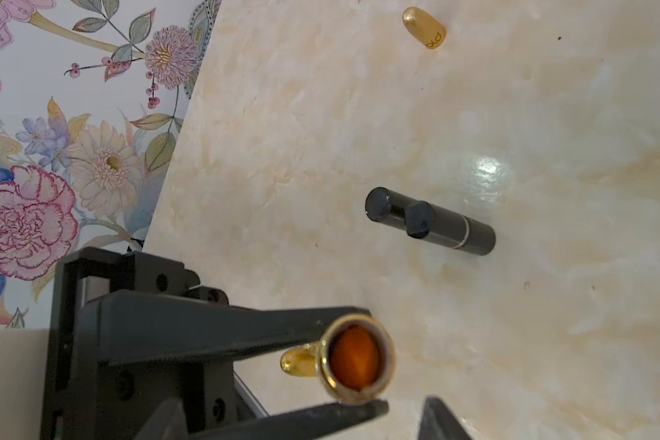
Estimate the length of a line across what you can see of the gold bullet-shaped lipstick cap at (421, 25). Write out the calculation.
Actual size ≈ 3.8 cm
Opposite edges: (404, 11), (441, 42)
Apparent size = √((441 - 404)² + (42 - 11)²) = 48 px
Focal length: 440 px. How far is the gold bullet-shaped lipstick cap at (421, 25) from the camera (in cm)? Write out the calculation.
Depth = focal length · actual size / apparent size = 440 · 3.8 / 48 = 34.8 cm
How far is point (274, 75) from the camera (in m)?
0.517
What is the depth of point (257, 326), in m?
0.127
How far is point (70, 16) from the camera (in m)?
0.600
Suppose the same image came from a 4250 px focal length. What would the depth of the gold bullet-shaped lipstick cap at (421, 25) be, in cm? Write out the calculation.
Depth = focal length · actual size / apparent size = 4250 · 3.8 / 48 = 336.5 cm
